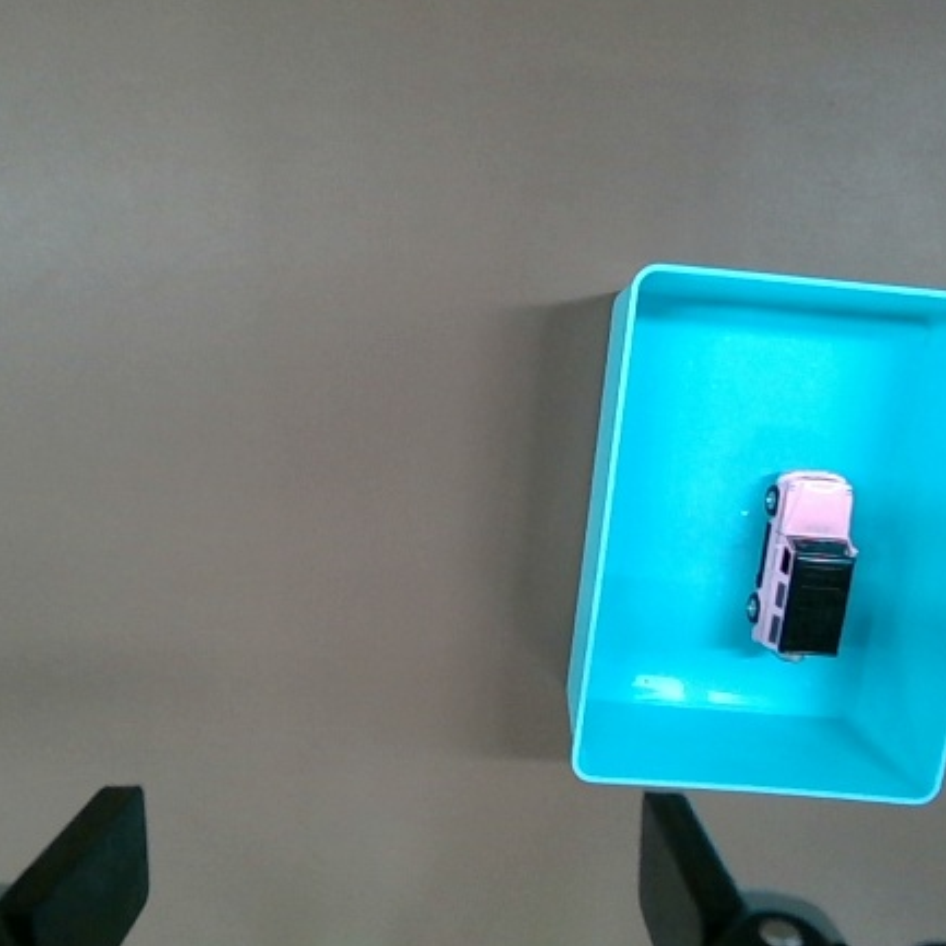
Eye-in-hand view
- distance from fingertips to the pink jeep toy near (805, 566): 449 mm
- the turquoise bin near (599, 545) side-to-side offset: right by 98 mm
